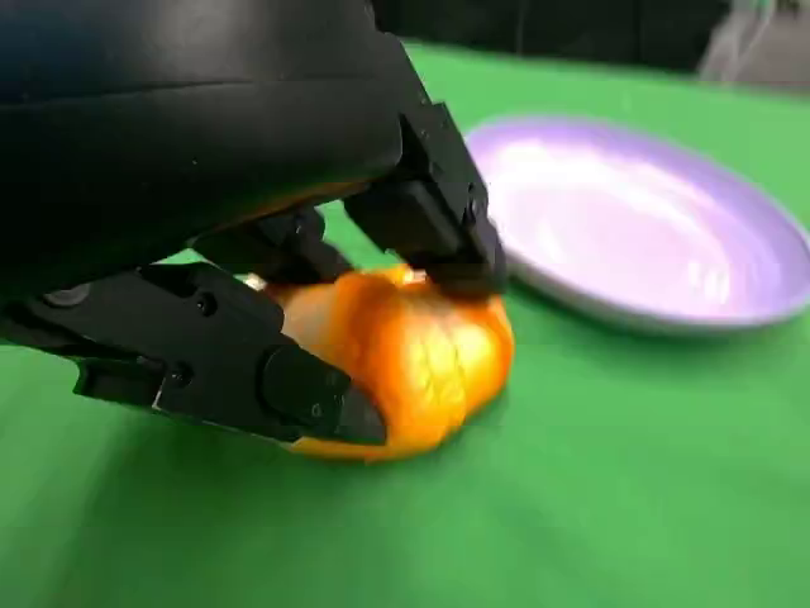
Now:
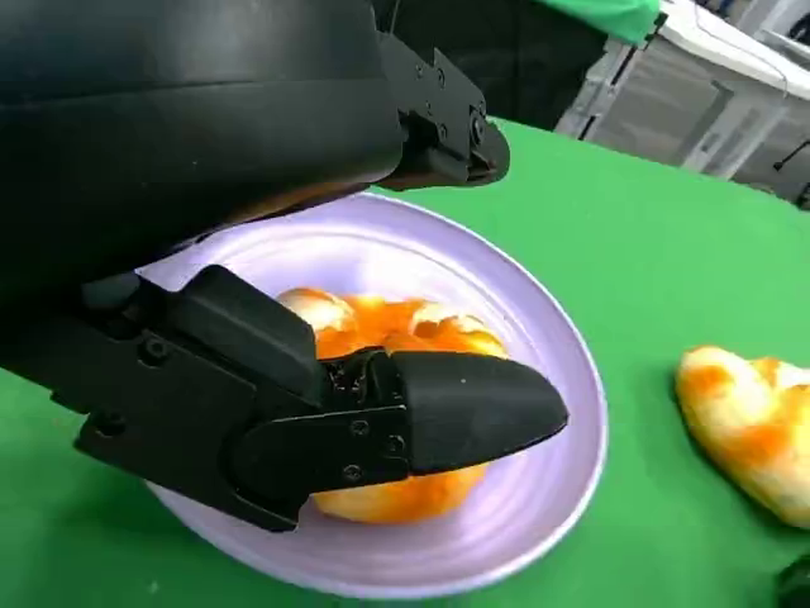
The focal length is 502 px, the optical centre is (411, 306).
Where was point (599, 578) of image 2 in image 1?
out of view
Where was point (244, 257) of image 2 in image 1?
[521, 157]
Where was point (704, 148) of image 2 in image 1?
out of view
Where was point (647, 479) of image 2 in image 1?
out of view
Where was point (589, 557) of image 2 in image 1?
out of view
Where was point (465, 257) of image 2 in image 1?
[691, 154]
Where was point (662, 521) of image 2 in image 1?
out of view
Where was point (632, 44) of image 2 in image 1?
out of view
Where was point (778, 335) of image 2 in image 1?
out of view
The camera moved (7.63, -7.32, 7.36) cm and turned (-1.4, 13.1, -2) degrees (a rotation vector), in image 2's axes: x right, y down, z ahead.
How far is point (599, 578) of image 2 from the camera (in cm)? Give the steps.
In image 1: out of view, so can't triangulate
Estimated depth ≈ 18.0 cm
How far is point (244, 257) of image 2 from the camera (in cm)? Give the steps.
In image 1: (521, 157)
Lens distortion: small
Corrected for the turn = (521, 157) rotated by (1.4, -13.1, 2) degrees = (410, 149)
Disparity in x = 410 - 244 = 166 px
Pixels from centre = 410 - 411 = -1 px
Depth = (focal length × move right - pixels from centre × move ahead) / disparity = (502 × 7.63 - (-1) × 7.36) / 166 = (3830.26 - (-7.36)) / 166 = 3837.62 / 166 = 23.1 cm
